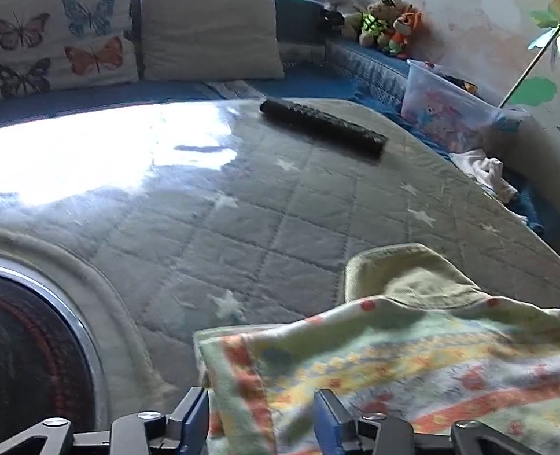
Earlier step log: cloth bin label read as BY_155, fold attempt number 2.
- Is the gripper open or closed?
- Open
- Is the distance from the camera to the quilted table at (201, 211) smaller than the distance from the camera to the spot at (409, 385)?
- No
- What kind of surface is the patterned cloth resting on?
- A grey quilted table cover with stars
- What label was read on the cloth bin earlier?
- The cloth bin label was read as BY_155.
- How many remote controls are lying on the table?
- One
